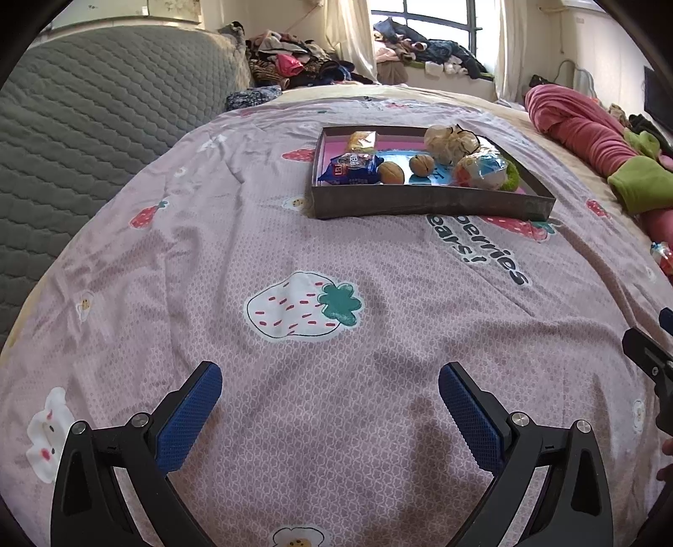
### What's the camera's distance to the blue snack packet seen at 351,168? In cm, please. Answer in JSON.
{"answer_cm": 27.3}

### What's the camera's distance to the beige pouch seen at 450,140? In cm, please. Answer in JSON.
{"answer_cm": 30.1}

### What's the camera's distance to the dark shallow tray seen at 425,202? In cm, please. Answer in JSON.
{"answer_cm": 24.4}

### What's the camera's distance to pixel 278,78? In cm, please. Answer in JSON.
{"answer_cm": 121.2}

### What's the camera's distance to pixel 406,462? In cm, please. Answer in JSON.
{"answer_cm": 10.0}

### What's the camera's distance to pixel 125,410? In cm, please. Answer in JSON.
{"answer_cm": 11.5}

### What distance separates pixel 422,414 from the camera? In cm, please. Answer in JSON.
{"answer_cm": 11.7}

### Please give distance of the beige pouch seen at 450,140 from the blue snack packet seen at 351,168. In cm, please. Answer in JSON.
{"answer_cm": 16.8}

